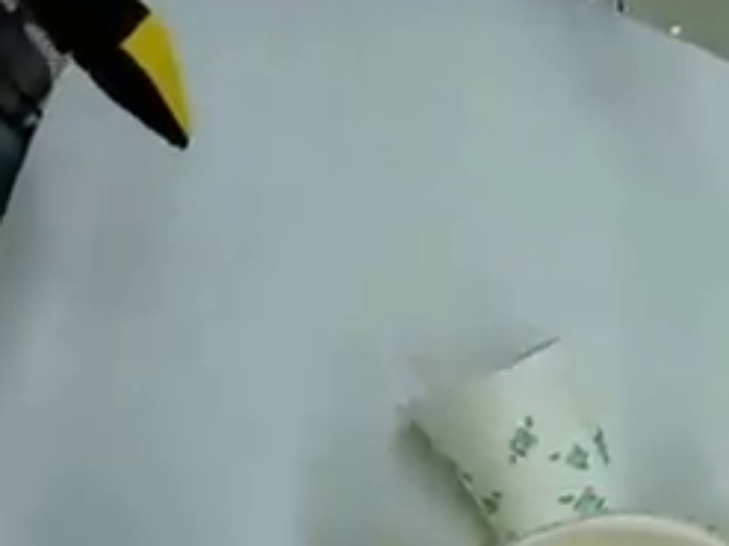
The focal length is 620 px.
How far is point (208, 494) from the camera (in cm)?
23.9
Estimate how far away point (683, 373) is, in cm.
33.2
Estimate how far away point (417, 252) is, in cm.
31.4
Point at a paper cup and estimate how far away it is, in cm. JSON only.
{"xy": [515, 429], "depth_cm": 21.9}
